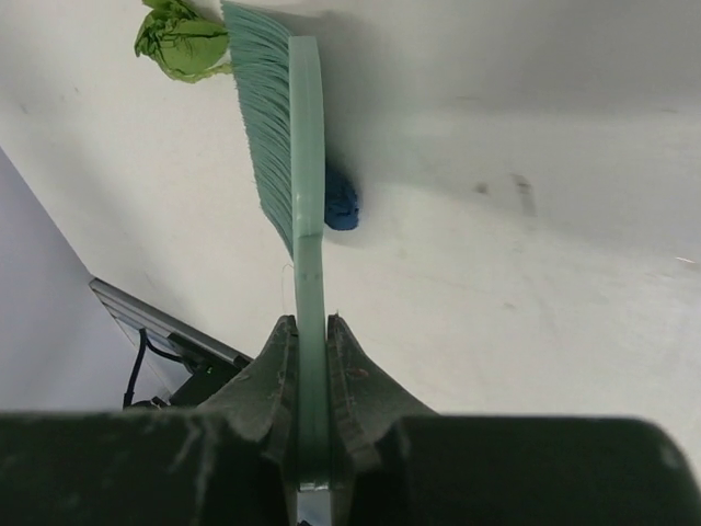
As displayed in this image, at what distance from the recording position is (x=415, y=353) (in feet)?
0.934

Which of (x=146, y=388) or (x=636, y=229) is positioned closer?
(x=636, y=229)

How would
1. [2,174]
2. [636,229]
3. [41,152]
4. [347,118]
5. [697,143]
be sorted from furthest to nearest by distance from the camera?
[2,174] > [41,152] > [347,118] > [636,229] > [697,143]

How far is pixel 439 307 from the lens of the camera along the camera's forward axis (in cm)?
24.5

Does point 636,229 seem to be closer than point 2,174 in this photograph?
Yes

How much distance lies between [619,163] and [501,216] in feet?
0.153

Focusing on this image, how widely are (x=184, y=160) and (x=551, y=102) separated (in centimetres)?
22.6

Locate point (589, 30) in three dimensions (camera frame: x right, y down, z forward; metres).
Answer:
(0.066, -0.064, 0.133)

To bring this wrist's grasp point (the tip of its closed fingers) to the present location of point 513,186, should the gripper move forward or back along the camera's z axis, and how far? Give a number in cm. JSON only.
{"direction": "forward", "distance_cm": 2.9}

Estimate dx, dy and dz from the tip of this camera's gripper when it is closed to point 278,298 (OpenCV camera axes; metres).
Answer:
(-0.041, 0.008, 0.194)

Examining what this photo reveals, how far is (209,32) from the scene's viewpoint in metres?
0.203

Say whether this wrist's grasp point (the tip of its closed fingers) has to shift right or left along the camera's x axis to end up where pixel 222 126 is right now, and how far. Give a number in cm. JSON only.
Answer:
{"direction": "left", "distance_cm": 5.8}

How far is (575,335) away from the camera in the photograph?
20.6cm

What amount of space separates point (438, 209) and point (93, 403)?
0.774 meters

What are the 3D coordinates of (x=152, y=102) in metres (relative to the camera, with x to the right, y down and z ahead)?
(-0.121, -0.098, 0.277)

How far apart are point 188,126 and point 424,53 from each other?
0.163 metres

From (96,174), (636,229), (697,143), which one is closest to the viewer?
(697,143)

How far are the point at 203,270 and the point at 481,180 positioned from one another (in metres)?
0.275

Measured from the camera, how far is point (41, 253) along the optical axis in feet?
2.099

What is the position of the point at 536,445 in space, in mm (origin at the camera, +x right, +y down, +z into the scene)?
(12, 12, 33)

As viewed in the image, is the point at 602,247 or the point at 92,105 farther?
the point at 92,105

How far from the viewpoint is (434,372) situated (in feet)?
0.938

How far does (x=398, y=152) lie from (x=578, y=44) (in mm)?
77

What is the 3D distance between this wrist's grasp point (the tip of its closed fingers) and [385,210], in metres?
0.090

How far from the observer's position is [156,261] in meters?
0.446

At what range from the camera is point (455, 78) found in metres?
0.163

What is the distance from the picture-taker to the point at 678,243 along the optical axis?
0.157 metres
